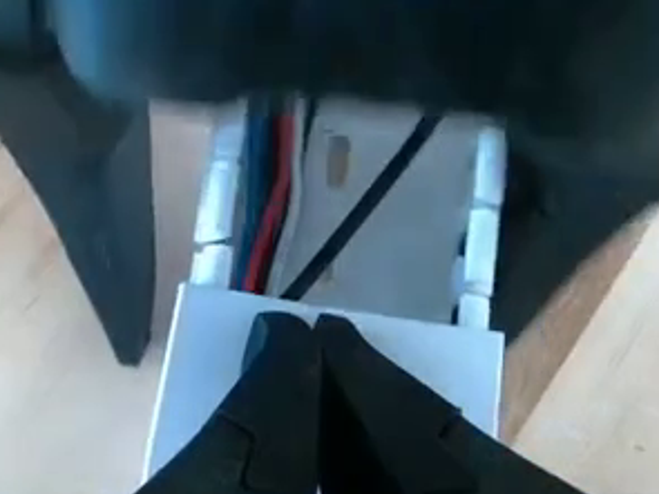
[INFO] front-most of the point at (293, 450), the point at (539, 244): point at (293, 450)
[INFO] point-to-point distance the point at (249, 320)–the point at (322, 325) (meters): 0.010
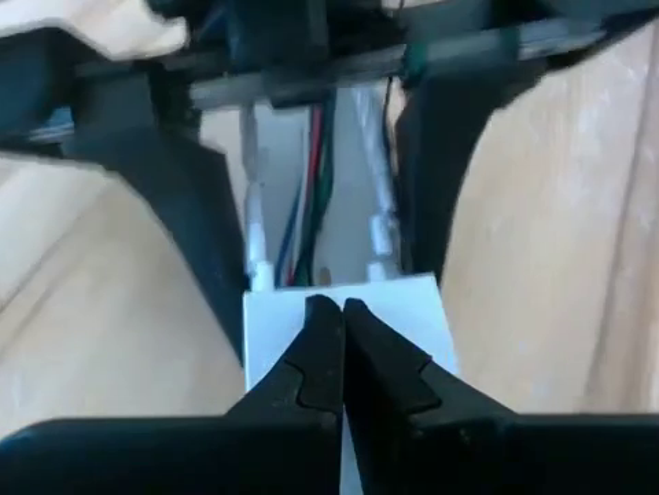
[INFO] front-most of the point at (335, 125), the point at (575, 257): point at (335, 125)
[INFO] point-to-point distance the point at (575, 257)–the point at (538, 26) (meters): 0.096
